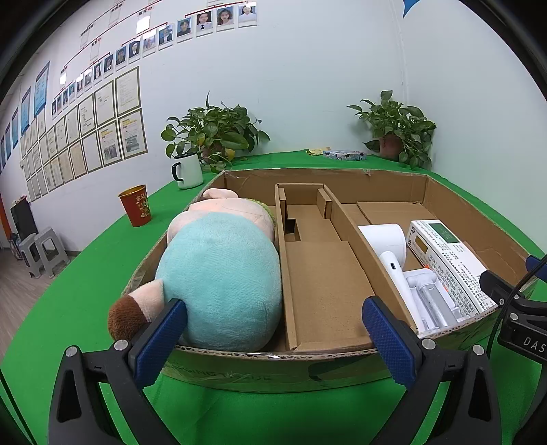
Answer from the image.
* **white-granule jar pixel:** not visible
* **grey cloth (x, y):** not in the image
* **cardboard divider insert pixel:** <315, 274>
